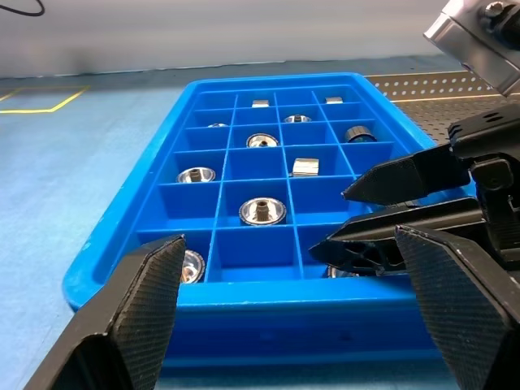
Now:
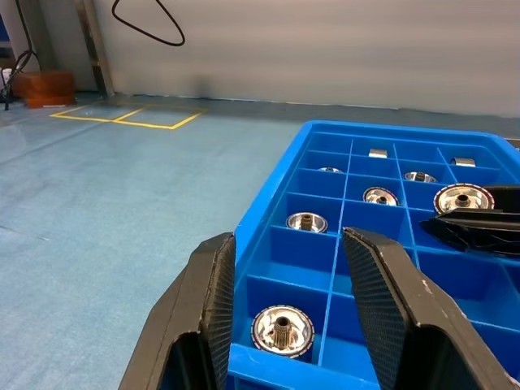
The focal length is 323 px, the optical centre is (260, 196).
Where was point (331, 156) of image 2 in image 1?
[217, 112]
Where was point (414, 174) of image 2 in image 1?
[293, 117]
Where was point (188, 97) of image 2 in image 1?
[66, 76]
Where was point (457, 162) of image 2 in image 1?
[327, 101]
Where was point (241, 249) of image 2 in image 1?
[124, 208]
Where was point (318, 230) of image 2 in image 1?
[207, 180]
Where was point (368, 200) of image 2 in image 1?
[251, 146]
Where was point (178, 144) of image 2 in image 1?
[61, 126]
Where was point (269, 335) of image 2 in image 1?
hidden
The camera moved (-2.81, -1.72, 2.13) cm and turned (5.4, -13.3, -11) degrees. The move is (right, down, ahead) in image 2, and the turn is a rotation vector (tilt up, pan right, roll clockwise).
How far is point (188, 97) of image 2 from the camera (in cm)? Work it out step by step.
Match in image 1: (66, 76)
Lens distortion: small
Corrected for the turn = (66, 76) rotated by (-5.4, 13.3, 11) degrees = (180, 95)
Shift in x = 180 - 188 = -8 px, too small to triangulate
Depth by eye ≈ 85.9 cm
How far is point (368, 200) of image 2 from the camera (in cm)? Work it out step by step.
Match in image 1: (251, 146)
Lens distortion: small
Corrected for the turn = (251, 146) rotated by (-5.4, 13.3, 11) degrees = (333, 182)
Shift in x = 333 - 368 = -35 px
Pixels from centre = 333 - 260 = 73 px
Depth = (focal length * move right - pixels from centre * move ahead) / shift = (323 * (-2.81) - 73 * 2.13) / (-35) = (-907.63 - 155.49) / (-35) = -1063.12 / (-35) = 30.4 cm
